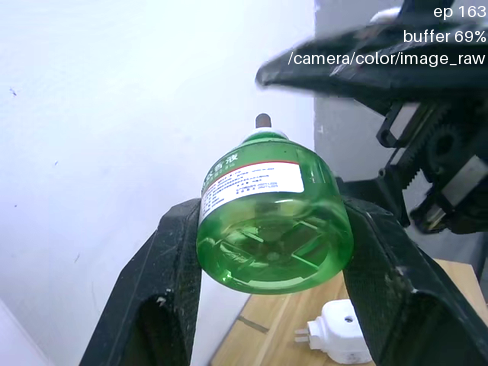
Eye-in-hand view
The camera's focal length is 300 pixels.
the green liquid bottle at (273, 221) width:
46 millimetres
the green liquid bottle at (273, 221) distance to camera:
70 millimetres
